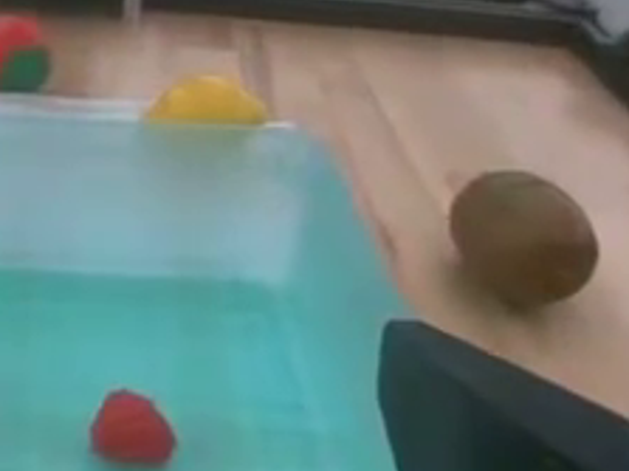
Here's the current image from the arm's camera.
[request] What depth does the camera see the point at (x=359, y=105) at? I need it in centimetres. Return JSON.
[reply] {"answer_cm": 57}
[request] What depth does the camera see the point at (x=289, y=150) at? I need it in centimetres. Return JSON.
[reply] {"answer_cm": 36}
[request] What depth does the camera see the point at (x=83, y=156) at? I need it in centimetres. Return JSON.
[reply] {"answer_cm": 35}
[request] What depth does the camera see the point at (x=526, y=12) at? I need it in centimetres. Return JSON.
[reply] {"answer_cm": 70}
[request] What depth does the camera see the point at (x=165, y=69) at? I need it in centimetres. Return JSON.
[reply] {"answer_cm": 56}
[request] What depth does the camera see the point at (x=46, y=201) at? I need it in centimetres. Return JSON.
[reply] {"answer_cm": 35}
